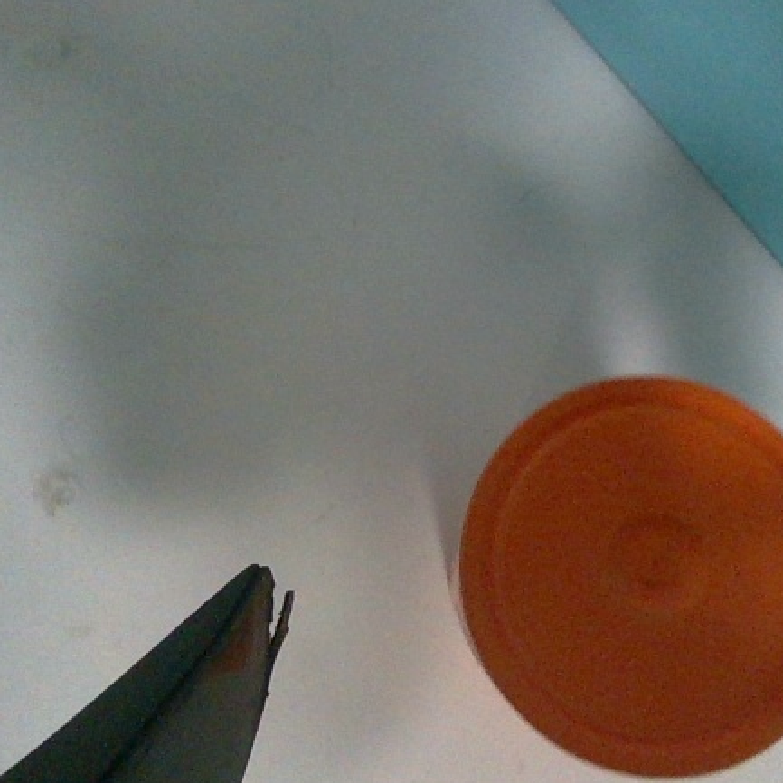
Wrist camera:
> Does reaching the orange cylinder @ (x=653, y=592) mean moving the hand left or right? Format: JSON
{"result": "right"}
